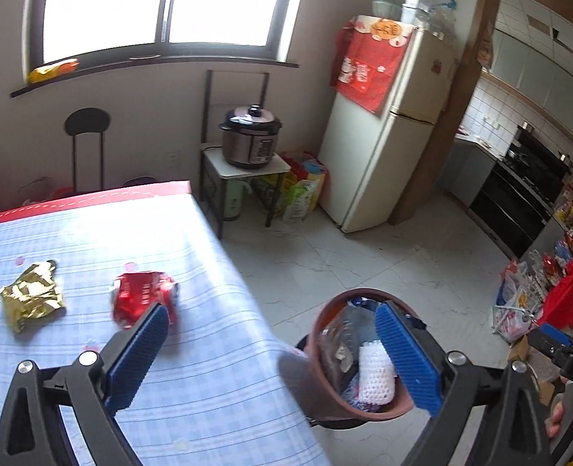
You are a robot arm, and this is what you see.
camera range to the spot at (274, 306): 1.21 m
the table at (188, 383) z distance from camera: 0.27 m
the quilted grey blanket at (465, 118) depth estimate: quilted grey blanket not found
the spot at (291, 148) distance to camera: 1.76 m
